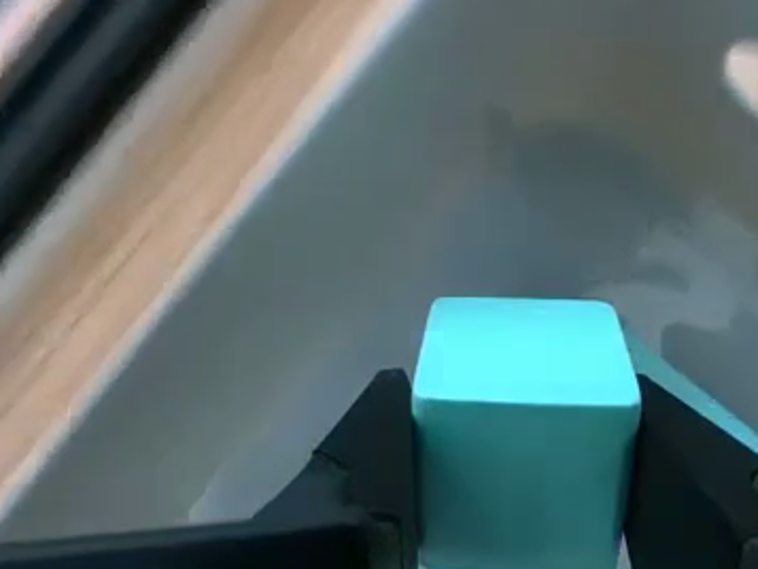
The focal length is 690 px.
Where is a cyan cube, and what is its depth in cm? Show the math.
Location: (527, 385)
Opposite edges: (418, 435), (632, 440)
Size in pixels = √((632 - 418)² + (440 - 435)²) = 214 px
Actual size ≈ 2.7 cm
Depth = focal length · actual size / size in pixels = 690 · 2.7 / 214 = 8.7 cm
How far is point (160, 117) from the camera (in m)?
0.182
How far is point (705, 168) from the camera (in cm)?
14.9
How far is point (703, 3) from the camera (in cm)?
10.7
